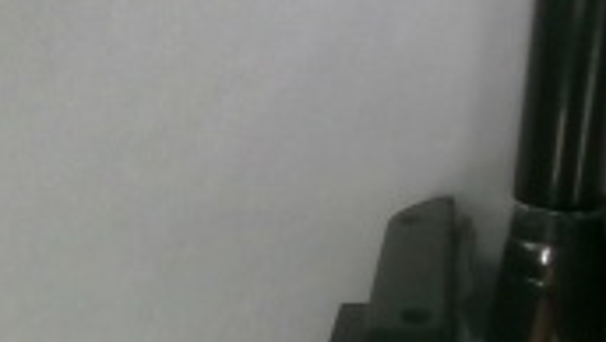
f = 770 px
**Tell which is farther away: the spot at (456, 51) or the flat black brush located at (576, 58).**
The spot at (456, 51).

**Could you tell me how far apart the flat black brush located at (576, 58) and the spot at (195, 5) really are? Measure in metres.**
0.051 meters.

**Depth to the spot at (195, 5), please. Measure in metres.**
0.105 meters.

